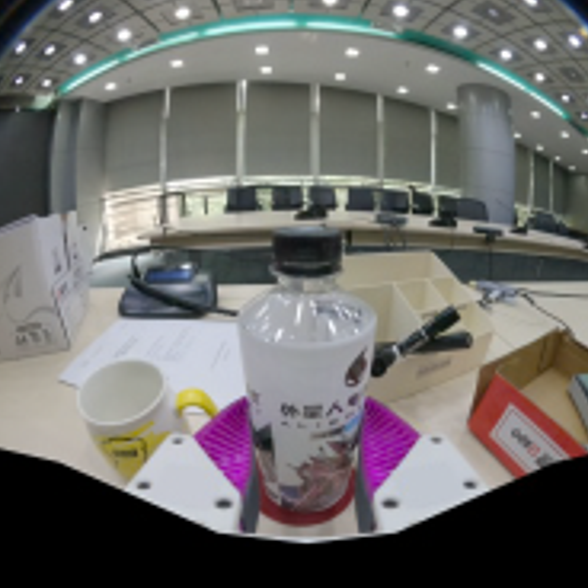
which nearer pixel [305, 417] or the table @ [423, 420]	pixel [305, 417]
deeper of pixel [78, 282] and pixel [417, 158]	pixel [417, 158]
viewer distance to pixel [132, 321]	45.2 cm
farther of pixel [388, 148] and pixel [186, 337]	pixel [388, 148]
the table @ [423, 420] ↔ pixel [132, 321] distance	48.4 cm
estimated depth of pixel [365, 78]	359.4 cm
